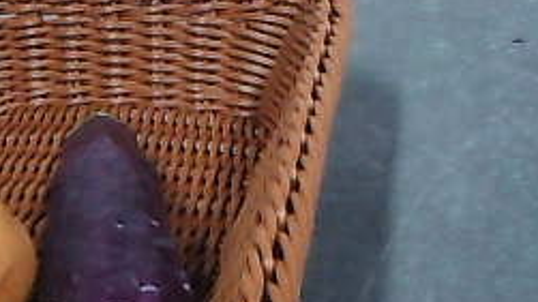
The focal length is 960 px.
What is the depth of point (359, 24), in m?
0.501
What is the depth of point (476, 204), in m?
0.362
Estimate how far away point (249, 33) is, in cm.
40.1
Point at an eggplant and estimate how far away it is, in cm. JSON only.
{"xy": [114, 273], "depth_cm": 25.9}
